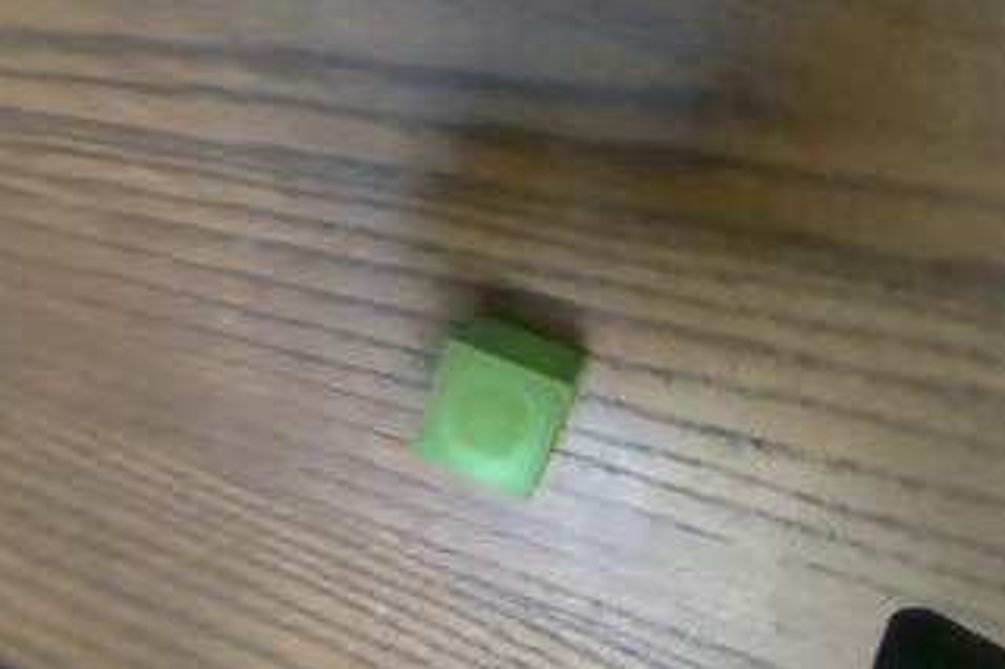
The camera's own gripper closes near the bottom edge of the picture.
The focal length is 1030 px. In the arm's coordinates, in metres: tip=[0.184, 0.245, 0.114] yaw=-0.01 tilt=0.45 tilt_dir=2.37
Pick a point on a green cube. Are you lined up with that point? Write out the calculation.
Green cube: at (497, 409)
Spot straight below the gripper: (558, 413)
Offset right in the image ≈ -0.011 m
Offset up in the image ≈ 0.000 m
Image right, in the arm's axes = (cos(yaw), sin(yaw)) = (cos(-0.01), sin(-0.01)) = (1.000, -0.010)
Image up, in the arm's axes = (-sin(yaw), cos(yaw)) = (0.010, 1.000)
Move = offset right × image right + offset up × image up = -0.011 × (1.000, -0.010) + 0.000 × (0.010, 1.000) = (-0.011, 0.000) m
Goal = tip + move = (0.184, 0.245) + (-0.011, 0.000) = (0.173, 0.245) m
Distance to move = √((-0.011)² + 0.000²) = 0.011 m
Lined up (within 0.02 m)? 0.011 < 0.02, so yes
